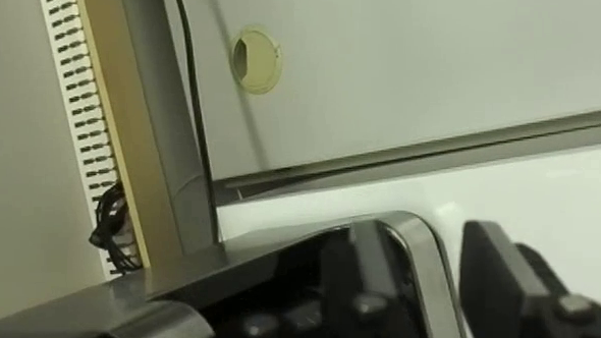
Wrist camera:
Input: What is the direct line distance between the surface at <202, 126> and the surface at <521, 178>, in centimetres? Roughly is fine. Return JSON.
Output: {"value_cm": 45}
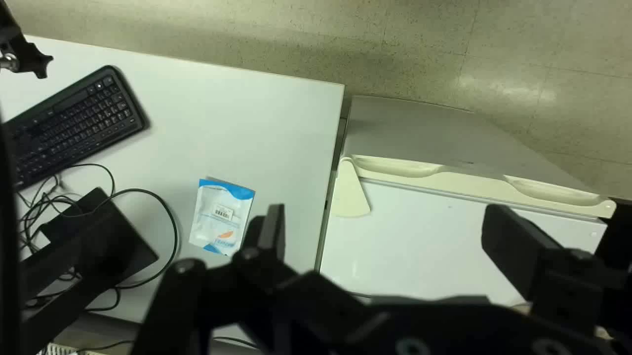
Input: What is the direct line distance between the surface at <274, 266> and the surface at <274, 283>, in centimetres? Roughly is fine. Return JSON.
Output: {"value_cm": 1}
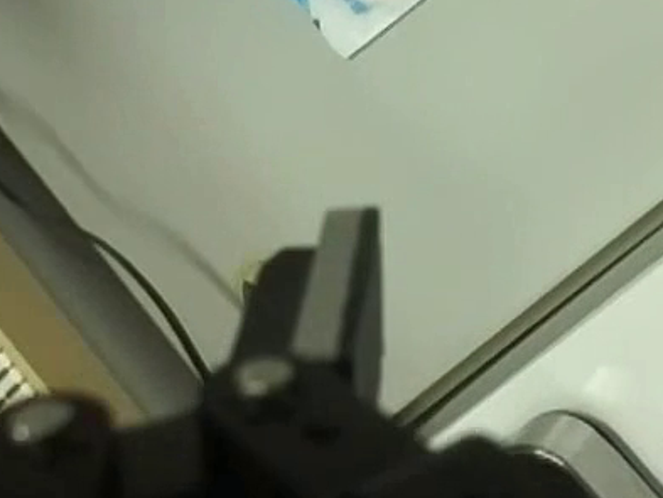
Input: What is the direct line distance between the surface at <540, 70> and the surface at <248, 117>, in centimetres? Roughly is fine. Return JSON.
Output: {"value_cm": 24}
